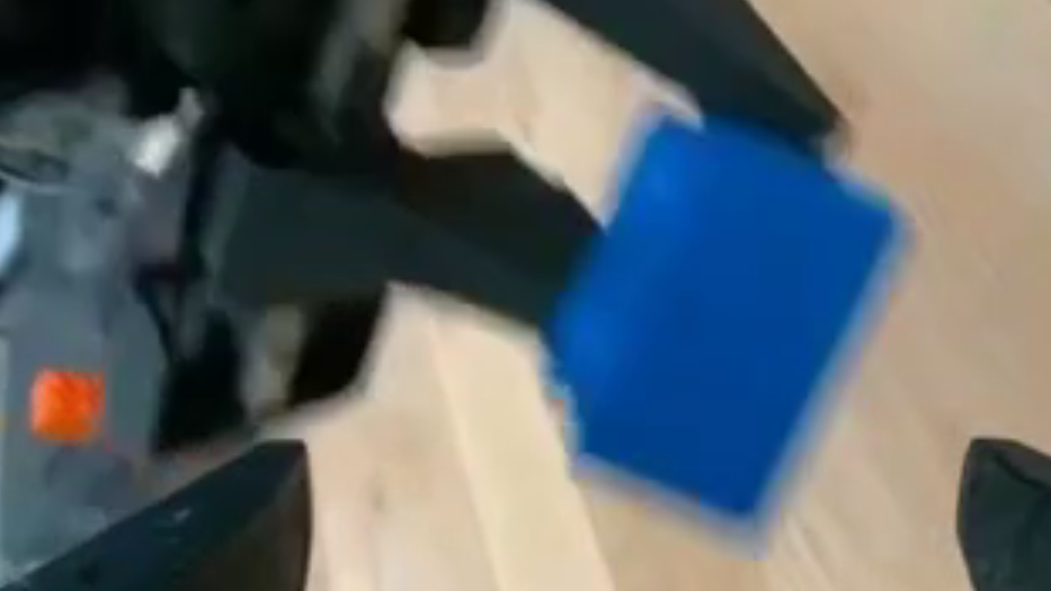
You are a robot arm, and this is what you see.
Width across the block, please. (in cm) Number only. 3.0
